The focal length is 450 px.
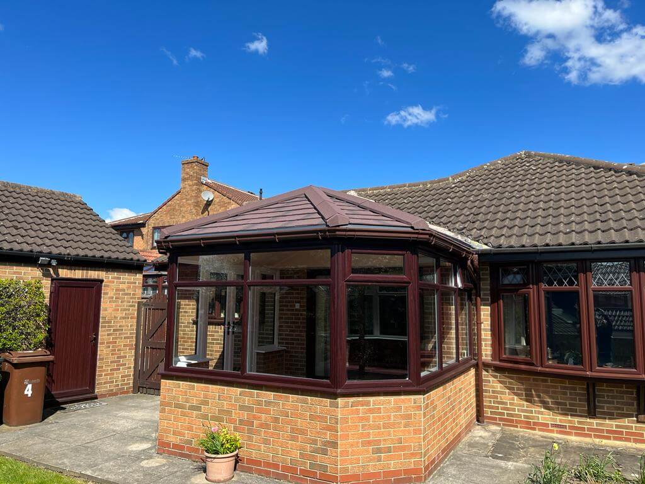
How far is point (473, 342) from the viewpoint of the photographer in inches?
305

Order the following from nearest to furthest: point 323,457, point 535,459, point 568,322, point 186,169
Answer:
point 323,457 < point 535,459 < point 568,322 < point 186,169

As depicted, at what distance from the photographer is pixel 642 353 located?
253 inches

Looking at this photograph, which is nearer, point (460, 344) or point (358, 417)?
point (358, 417)

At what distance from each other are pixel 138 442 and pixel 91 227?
5.65 m

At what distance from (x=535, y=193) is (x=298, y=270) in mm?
4947

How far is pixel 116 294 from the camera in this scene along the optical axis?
380 inches

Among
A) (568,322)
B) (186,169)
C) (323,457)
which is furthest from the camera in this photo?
(186,169)

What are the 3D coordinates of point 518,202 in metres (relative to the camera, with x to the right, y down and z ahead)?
(3.83, -0.77, 8.80)

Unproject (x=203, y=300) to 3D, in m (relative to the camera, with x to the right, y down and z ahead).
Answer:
(-2.20, 1.09, 8.32)

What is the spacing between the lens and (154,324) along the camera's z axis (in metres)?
9.79

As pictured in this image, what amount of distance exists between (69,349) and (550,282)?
885 centimetres

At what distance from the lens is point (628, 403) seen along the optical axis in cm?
656

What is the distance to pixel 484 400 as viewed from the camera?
757cm

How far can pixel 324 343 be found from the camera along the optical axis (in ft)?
28.9

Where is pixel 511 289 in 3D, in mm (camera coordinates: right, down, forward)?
(3113, 785, 7445)

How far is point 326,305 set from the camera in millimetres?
8750

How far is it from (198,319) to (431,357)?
4838 mm

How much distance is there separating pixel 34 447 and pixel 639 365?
8.56m

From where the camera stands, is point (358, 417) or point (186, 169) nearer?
point (358, 417)

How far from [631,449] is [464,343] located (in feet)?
8.52

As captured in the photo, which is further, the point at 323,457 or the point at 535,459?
the point at 535,459

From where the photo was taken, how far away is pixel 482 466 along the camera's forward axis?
5.60m
